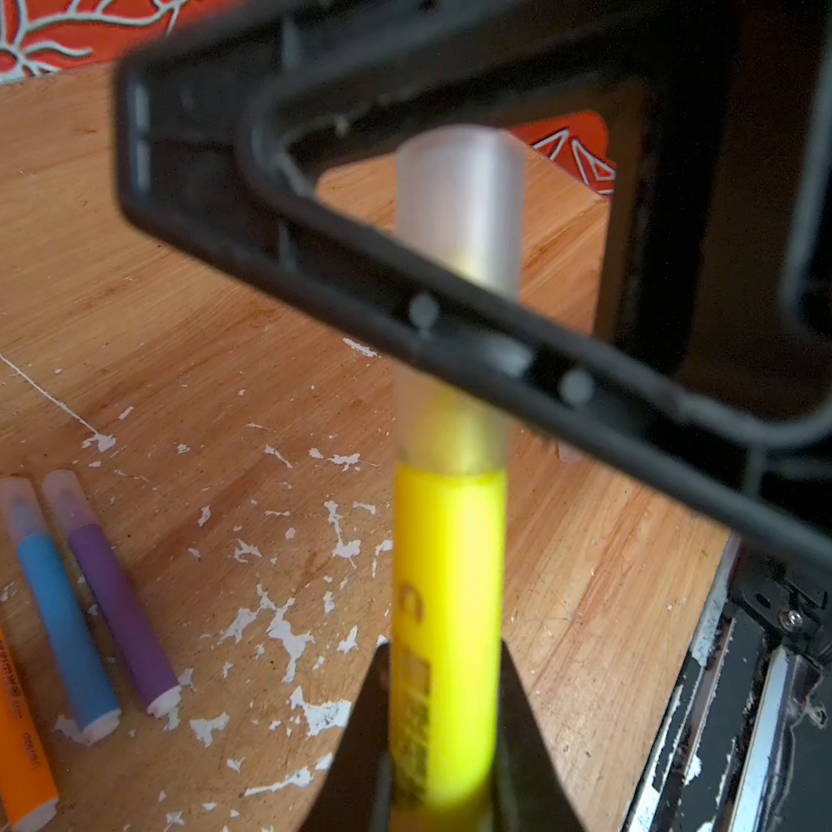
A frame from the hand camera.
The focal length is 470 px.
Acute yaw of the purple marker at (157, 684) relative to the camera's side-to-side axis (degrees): 50°
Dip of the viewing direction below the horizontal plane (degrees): 57°
